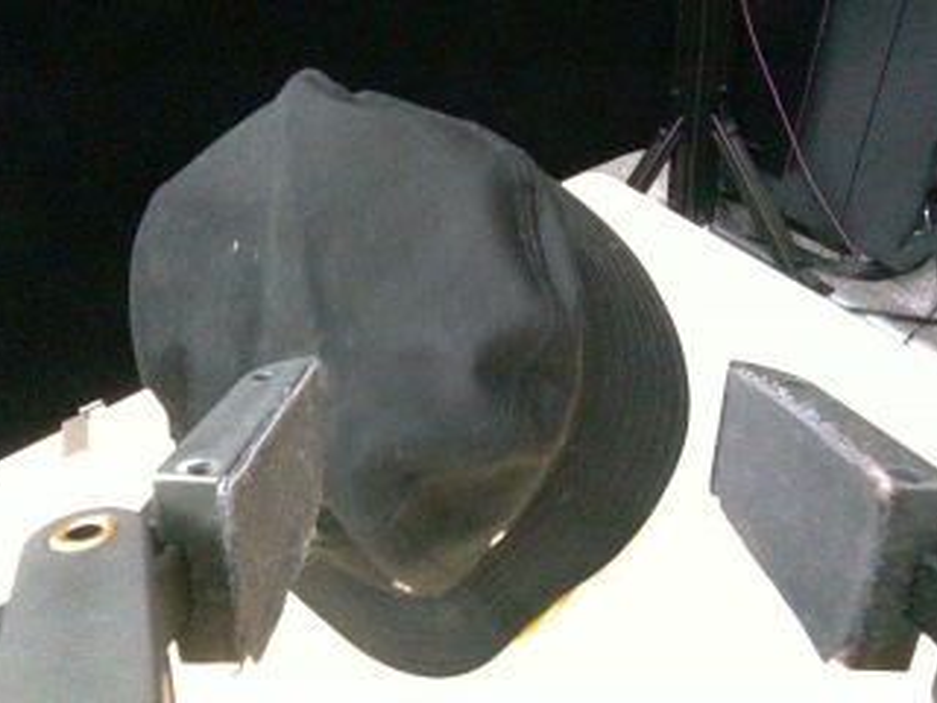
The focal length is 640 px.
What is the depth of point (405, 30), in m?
1.08
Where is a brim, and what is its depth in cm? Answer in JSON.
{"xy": [431, 637], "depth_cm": 30.0}
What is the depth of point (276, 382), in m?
0.09
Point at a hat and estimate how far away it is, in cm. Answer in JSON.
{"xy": [364, 241], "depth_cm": 19.1}
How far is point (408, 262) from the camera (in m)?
0.19
